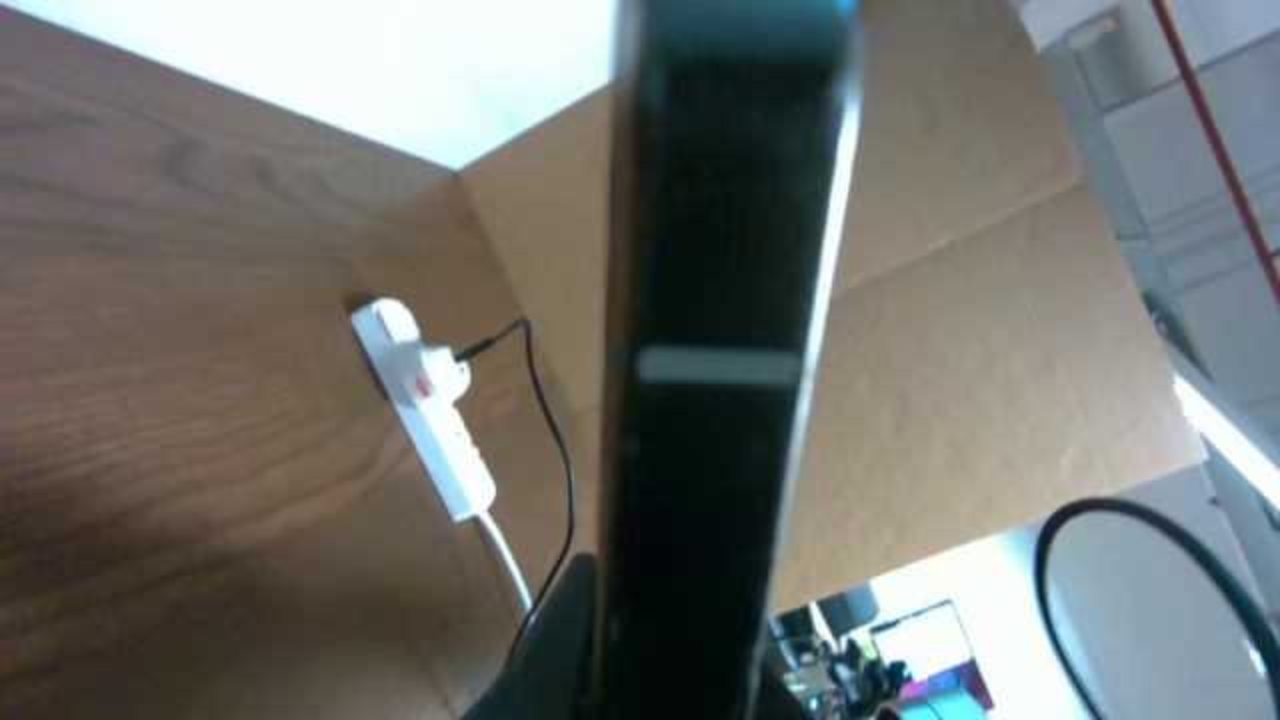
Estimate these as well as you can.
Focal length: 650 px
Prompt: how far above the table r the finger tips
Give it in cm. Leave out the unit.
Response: 28.0

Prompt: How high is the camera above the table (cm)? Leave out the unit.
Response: 31.1

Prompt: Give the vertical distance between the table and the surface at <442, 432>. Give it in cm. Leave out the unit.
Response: 2.3

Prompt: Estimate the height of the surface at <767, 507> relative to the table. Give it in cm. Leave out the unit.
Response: 30.6

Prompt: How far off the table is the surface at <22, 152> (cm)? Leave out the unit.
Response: 0.0

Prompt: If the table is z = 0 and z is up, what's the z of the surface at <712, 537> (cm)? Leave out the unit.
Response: 30.1

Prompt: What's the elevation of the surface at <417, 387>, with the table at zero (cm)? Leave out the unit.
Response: 3.4

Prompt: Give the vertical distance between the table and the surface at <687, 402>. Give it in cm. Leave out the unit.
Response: 30.4

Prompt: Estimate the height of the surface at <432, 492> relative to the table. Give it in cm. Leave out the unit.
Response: 0.0

